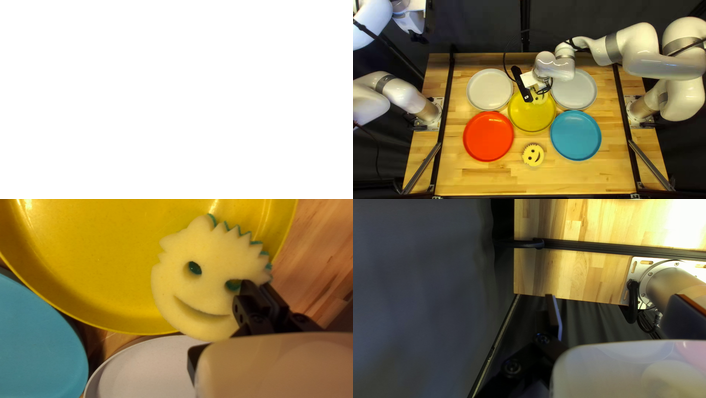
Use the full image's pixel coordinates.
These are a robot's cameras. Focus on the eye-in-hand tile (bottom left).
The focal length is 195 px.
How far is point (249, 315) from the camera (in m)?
0.115
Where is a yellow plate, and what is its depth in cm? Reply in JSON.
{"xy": [92, 265], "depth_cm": 19.2}
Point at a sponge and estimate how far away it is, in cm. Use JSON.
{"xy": [210, 265], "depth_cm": 15.0}
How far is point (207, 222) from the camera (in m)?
0.141
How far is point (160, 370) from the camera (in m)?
0.277
